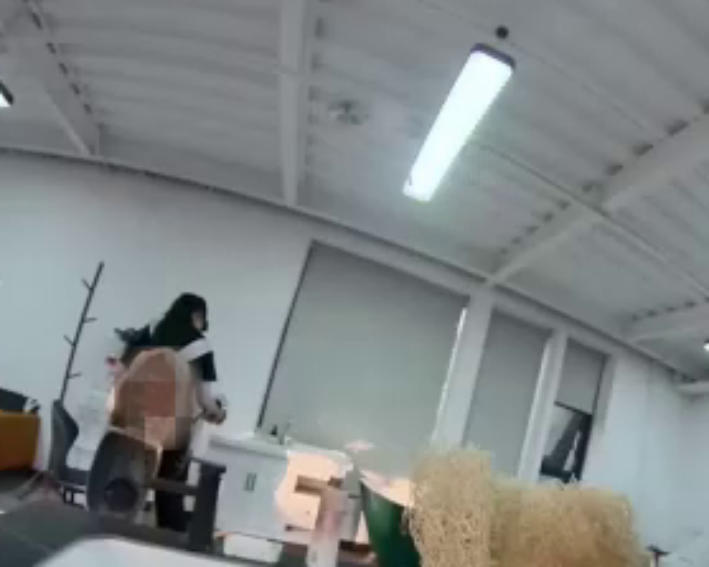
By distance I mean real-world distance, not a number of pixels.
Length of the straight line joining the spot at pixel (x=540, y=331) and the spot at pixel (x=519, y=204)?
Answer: 171 cm
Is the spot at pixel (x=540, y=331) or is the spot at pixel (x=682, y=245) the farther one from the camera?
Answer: The spot at pixel (x=540, y=331)
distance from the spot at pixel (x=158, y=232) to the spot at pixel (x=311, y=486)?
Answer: 253 cm
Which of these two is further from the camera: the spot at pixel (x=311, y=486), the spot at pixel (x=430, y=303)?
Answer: The spot at pixel (x=430, y=303)
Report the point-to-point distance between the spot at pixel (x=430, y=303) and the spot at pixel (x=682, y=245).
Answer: 229 cm
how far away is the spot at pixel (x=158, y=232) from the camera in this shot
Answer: 353 cm
